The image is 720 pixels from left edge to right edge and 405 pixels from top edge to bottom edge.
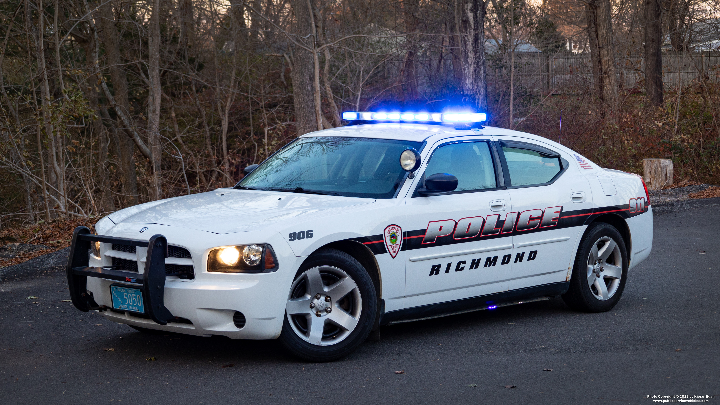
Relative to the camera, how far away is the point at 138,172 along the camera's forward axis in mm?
24016

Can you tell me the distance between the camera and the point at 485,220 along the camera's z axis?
5.74 metres

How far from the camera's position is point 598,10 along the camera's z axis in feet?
70.2

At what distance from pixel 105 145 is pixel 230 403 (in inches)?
799

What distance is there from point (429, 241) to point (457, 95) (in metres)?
12.4

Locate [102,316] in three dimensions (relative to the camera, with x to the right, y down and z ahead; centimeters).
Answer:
(-209, 93, 588)

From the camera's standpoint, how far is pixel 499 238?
19.1 ft

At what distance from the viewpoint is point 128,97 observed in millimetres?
22328

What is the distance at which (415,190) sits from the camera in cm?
545

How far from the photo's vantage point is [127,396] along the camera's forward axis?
4.25 metres

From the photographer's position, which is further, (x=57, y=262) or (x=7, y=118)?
(x=7, y=118)

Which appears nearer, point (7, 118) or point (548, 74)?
point (7, 118)

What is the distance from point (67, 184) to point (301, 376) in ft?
39.8

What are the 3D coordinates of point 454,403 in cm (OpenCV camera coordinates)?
(54, 115, 416)

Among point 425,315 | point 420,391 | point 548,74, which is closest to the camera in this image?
point 420,391

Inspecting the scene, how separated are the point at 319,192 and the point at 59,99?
10366 millimetres

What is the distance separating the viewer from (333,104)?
17312 mm

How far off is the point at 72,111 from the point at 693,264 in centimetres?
1064

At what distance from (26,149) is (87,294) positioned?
1157cm

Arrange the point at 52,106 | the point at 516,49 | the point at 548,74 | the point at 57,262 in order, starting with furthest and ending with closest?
the point at 516,49
the point at 548,74
the point at 52,106
the point at 57,262

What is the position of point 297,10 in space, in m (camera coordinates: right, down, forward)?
(-1.40, -4.26, 16.12)

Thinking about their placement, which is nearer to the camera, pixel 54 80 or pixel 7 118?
pixel 7 118

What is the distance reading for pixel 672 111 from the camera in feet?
62.3
